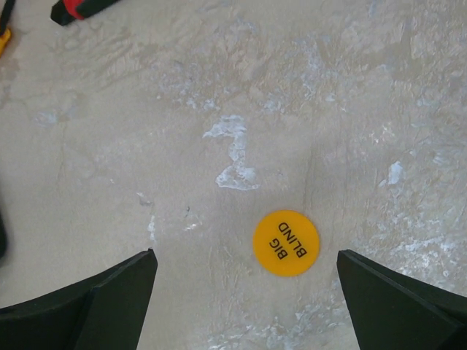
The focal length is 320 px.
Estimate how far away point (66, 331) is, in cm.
7.3
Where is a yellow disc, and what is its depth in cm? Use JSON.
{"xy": [285, 243], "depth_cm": 23.3}
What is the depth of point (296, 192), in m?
0.233
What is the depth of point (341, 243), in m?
0.228
